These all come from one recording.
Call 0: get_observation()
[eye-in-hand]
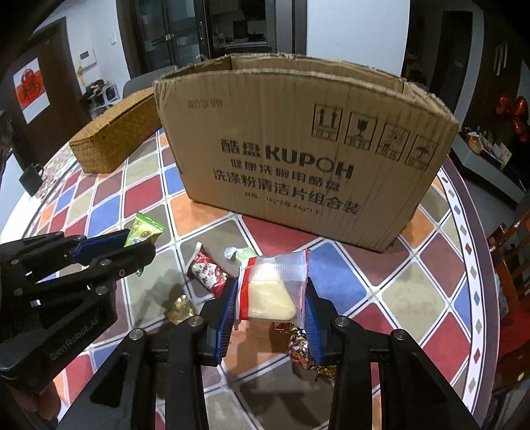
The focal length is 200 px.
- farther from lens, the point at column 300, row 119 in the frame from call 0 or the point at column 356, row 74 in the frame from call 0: the point at column 356, row 74 in the frame from call 0
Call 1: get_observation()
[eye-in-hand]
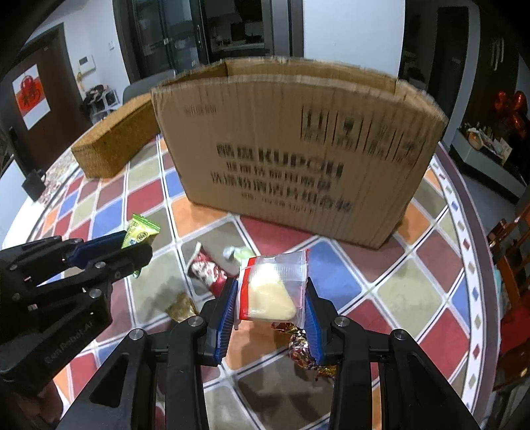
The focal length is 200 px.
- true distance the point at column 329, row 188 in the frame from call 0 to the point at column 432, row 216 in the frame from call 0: 19.7 centimeters
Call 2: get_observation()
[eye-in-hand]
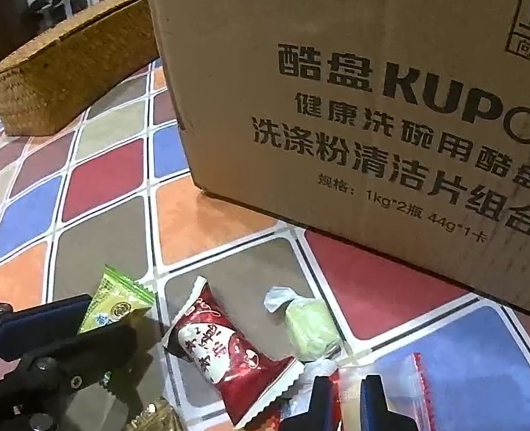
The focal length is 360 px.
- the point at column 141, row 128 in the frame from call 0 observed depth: 34.2 centimeters
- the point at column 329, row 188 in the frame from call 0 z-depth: 15.0 centimeters
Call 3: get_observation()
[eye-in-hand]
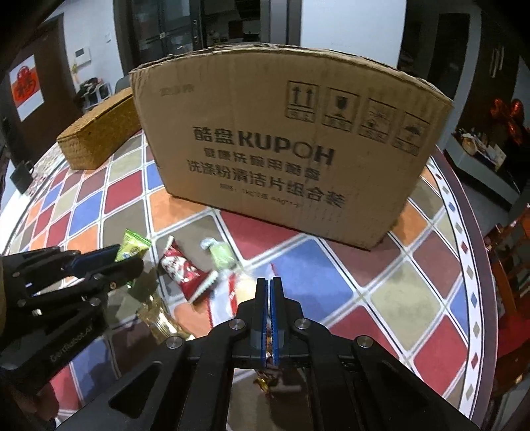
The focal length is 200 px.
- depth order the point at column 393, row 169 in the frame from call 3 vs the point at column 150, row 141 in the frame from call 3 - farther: the point at column 150, row 141 in the frame from call 3
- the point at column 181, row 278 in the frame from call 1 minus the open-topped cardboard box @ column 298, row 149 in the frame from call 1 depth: 5.7 centimeters
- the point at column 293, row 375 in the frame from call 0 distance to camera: 13.2 centimeters
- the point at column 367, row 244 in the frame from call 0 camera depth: 18.5 centimeters
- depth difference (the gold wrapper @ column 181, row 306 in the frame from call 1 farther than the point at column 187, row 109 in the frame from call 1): 3.5 centimeters
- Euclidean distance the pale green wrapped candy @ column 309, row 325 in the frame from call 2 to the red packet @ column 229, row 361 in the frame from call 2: 3.5 centimeters
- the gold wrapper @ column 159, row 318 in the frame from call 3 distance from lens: 13.7 centimeters
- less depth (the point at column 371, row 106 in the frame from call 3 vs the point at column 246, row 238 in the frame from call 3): the point at column 371, row 106 in the frame from call 3
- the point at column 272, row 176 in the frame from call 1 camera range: 16.6 centimeters
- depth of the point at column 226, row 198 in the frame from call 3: 18.9 centimeters
